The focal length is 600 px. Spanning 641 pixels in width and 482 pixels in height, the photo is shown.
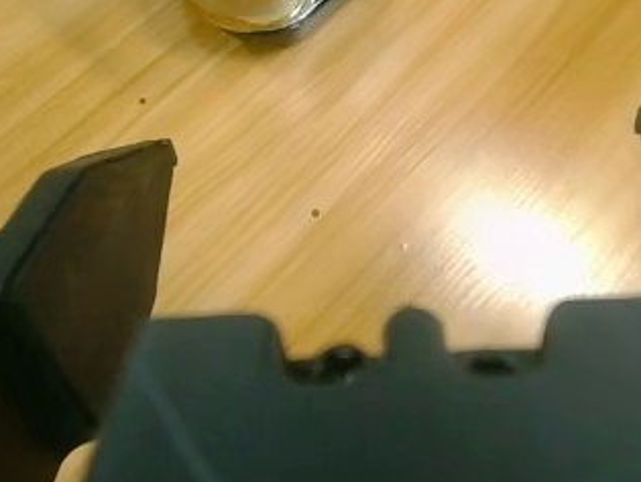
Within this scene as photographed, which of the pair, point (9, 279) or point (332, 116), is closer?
point (9, 279)

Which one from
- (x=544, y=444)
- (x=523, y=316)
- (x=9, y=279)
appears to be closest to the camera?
(x=544, y=444)

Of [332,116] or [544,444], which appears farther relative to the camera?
[332,116]

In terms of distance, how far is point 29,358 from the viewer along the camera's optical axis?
0.08m

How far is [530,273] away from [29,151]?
0.24 meters

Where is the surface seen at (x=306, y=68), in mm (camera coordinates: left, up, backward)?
(7, 87, -301)

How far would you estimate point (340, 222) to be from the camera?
0.948ft

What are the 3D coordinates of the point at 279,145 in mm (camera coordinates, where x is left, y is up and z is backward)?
(20, 46, -293)

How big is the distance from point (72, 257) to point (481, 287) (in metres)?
0.23

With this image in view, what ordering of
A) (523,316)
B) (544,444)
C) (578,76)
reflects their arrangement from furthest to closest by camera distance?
(578,76) → (523,316) → (544,444)

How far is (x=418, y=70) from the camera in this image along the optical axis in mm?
304

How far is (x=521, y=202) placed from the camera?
0.30m

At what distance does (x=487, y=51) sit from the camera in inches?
12.14

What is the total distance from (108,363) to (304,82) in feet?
0.74

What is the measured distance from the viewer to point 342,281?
284mm

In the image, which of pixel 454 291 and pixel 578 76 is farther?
pixel 578 76

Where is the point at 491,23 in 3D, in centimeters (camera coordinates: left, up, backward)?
(-9.2, 11.8, -31.2)

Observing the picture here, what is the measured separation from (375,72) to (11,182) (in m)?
0.17

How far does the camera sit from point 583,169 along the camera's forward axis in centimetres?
30.0

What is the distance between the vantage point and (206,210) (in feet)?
0.94

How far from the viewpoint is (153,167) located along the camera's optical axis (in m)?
0.12

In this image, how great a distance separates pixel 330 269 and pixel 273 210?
0.126ft

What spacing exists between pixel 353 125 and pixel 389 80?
0.03m
